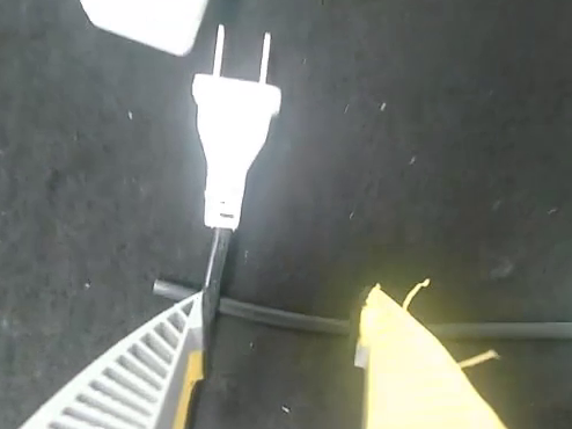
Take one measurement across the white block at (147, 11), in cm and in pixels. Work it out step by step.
True span: about 3.2 cm
Edge pixels: (85, 11), (204, 11)
Span in the image = 204 - 85 = 119 px
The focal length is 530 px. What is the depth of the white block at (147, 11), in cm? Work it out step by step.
Distance from the camera = focal length * true span / span in the image = 530 * 3.2 / 119 = 14.3 cm
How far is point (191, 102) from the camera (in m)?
0.157
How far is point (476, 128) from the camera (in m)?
0.163
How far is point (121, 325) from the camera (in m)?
0.156
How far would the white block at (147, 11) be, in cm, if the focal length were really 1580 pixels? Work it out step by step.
Distance from the camera = focal length * true span / span in the image = 1580 * 3.2 / 119 = 42.5 cm
